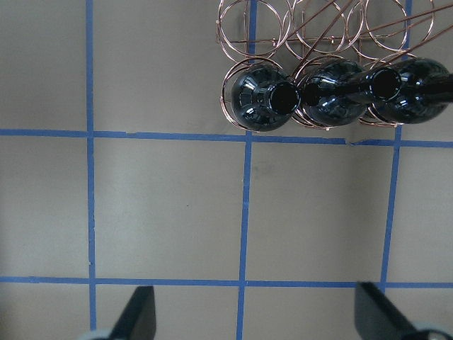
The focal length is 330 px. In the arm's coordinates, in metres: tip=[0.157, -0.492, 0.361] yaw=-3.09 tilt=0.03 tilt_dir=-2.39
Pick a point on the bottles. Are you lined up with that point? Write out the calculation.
Bottles: pixel (265, 99)
Where the gripper would land: (231, 190)
Offset right in the picture: about 0.023 m
Offset up in the picture: about 0.108 m
Picture right, in the arm's axes = (cos(yaw), sin(yaw)) = (cos(-3.09), sin(-3.09)) = (-0.999, -0.052)
Picture up, in the arm's axes = (-sin(yaw), cos(yaw)) = (0.052, -0.999)
Move = offset right * picture right + offset up * picture up = 0.023 * (-0.999, -0.052) + 0.108 * (0.052, -0.999) = (-0.017, -0.109) m
Goal = tip + move = (0.157, -0.492) + (-0.017, -0.109) = (0.140, -0.601) m
Distance to move = sqrt((-0.017)^2 + (-0.109)^2) = 0.110 m
Lined up (within 0.02 m)? 0.110 >= 0.02, so no
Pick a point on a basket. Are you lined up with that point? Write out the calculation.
Basket: pixel (247, 29)
Where the gripper would land: (231, 190)
Offset right in the picture: about 0.029 m
Offset up in the picture: about 0.245 m
Picture right, in the arm's axes = (cos(yaw), sin(yaw)) = (cos(-3.09), sin(-3.09)) = (-0.999, -0.052)
Picture up, in the arm's axes = (-sin(yaw), cos(yaw)) = (0.052, -0.999)
Move = offset right * picture right + offset up * picture up = 0.029 * (-0.999, -0.052) + 0.245 * (0.052, -0.999) = (-0.016, -0.246) m
Goal = tip + move = (0.157, -0.492) + (-0.016, -0.246) = (0.141, -0.738) m
Distance to move = sqrt((-0.016)^2 + (-0.246)^2) = 0.247 m
Lined up (within 0.02 m)? 0.247 >= 0.02, so no
